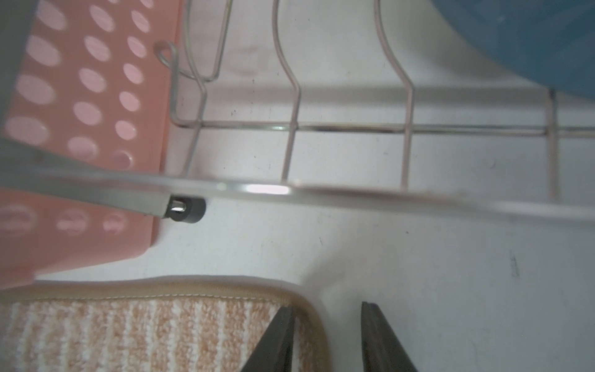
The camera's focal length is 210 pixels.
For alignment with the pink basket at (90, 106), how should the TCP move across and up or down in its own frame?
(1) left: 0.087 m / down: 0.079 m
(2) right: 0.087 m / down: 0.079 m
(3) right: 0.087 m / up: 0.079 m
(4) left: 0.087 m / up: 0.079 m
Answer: 4
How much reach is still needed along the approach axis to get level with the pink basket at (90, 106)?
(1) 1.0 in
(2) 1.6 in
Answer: 1
